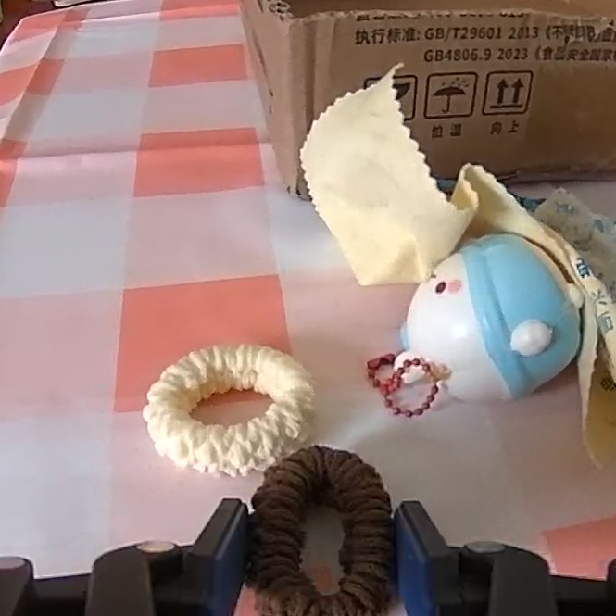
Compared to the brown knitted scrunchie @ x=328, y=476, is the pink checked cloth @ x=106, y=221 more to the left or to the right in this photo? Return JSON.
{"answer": "left"}
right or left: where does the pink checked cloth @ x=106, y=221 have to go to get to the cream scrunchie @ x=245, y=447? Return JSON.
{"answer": "right"}
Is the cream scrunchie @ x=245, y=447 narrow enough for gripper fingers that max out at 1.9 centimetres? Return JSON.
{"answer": false}
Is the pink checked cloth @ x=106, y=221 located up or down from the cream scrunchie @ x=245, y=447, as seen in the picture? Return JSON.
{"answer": "up"}
